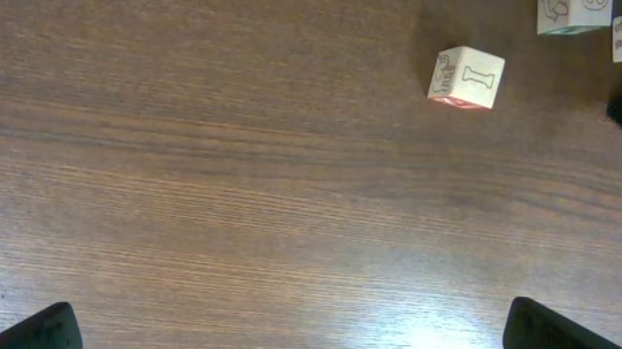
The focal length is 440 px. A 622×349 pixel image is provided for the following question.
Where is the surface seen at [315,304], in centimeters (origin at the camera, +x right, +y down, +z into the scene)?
(0.3, 8.7, 29.3)

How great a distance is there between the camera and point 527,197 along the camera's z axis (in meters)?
0.315

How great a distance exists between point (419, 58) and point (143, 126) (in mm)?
180

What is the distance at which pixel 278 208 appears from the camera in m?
0.279

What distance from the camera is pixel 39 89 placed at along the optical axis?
9.52 inches

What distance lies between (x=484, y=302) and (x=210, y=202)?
208 millimetres

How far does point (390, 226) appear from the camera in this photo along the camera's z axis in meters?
0.296

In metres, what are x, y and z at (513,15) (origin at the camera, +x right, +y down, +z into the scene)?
(0.136, -0.107, 0.295)

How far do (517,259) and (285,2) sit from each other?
0.241 m

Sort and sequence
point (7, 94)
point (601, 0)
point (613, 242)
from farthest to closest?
point (613, 242) → point (601, 0) → point (7, 94)

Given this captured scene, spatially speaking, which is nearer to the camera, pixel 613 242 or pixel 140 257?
pixel 140 257

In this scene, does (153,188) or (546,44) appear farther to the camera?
(546,44)

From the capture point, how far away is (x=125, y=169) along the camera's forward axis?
25.7 cm

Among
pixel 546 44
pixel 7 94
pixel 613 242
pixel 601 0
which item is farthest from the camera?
pixel 613 242

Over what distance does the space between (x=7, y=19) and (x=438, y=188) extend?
0.922ft

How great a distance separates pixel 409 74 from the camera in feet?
0.936

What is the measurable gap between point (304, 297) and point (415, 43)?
0.181 meters

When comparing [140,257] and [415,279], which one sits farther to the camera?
[415,279]

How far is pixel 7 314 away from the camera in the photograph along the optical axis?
0.254m

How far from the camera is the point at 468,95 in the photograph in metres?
0.262

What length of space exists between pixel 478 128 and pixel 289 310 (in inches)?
6.99

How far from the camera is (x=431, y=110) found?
0.292 meters

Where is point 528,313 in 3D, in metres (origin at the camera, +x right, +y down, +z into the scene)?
(0.044, 0.028, 0.089)
